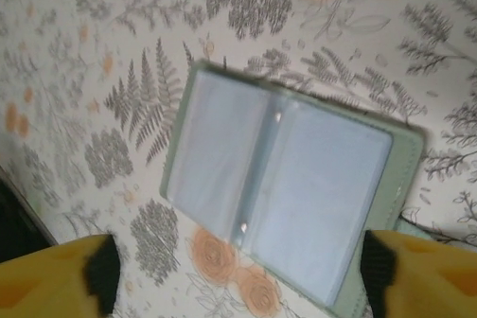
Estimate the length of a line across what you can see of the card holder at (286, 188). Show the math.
Physical size ~ 10.1 cm
Edges: (252, 257), (311, 99)
Apparent size = sqrt((311 - 252)**2 + (257 - 99)**2) = 169 px
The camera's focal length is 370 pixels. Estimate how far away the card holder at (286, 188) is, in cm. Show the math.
Distance = focal length * physical size / apparent size = 370 * 10.1 / 169 = 22.1 cm
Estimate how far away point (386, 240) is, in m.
0.083
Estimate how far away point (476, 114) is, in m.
0.160
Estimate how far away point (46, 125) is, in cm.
40.5
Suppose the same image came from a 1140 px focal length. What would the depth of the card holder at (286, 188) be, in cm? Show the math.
Distance = focal length * physical size / apparent size = 1140 * 10.1 / 169 = 68.1 cm
